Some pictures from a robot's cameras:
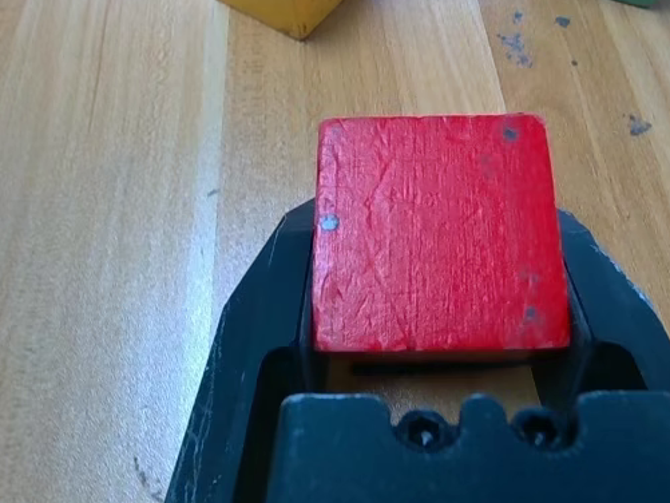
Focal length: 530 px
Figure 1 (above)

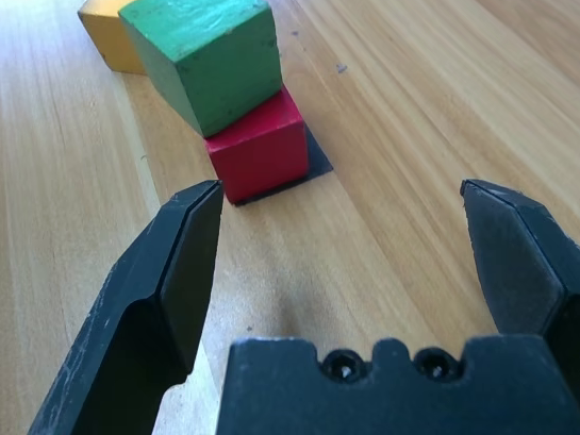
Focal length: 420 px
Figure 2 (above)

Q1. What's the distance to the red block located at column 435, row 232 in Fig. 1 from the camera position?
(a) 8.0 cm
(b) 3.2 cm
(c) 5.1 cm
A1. (a)

